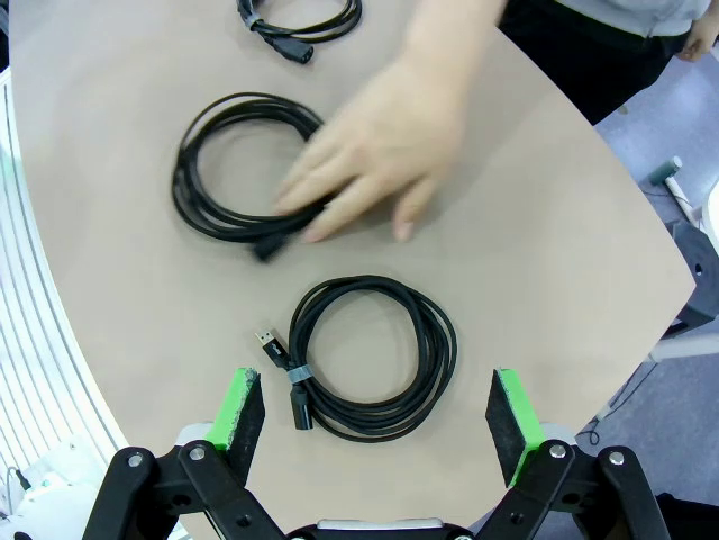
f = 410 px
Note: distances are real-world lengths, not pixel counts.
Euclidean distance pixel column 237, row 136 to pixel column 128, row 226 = 14.2 centimeters.
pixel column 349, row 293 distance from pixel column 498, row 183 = 18.3 centimeters.
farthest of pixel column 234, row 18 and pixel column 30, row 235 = Pixel column 30, row 235.
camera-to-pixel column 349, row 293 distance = 35.0 centimeters.
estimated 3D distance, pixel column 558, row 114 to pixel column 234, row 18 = 41.0 centimeters.
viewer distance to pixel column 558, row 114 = 40.5 centimeters.
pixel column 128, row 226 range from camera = 35.4 centimeters.
